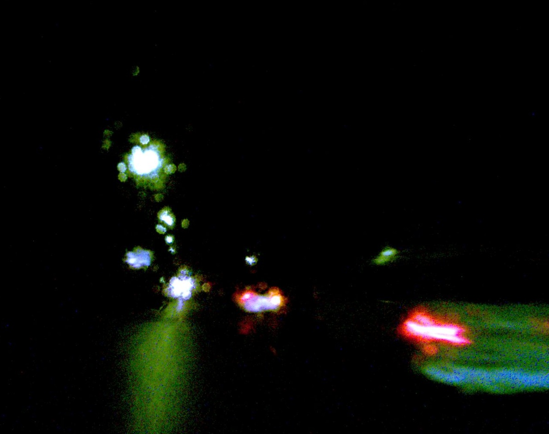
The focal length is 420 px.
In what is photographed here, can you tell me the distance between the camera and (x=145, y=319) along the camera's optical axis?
16.7m

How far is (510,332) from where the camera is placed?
4.58 meters

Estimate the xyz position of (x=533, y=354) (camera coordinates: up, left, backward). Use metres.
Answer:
(-1.35, -2.44, -4.61)

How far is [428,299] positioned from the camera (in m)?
5.73

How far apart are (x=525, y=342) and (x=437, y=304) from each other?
4.45ft

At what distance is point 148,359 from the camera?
8.28 meters

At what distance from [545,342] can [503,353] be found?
0.38 metres

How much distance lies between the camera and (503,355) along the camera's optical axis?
454 cm

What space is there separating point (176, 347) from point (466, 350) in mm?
7085

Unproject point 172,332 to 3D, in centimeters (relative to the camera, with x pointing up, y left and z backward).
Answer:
(-353, 324, -1267)

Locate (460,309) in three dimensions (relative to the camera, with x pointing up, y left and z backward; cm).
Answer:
(-97, -187, -484)

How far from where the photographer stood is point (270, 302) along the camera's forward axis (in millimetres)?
19284

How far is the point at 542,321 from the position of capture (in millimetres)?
4664

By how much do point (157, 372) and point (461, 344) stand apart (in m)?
4.92

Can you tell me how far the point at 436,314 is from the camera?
17.1 feet

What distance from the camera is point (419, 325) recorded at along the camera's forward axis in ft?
18.0
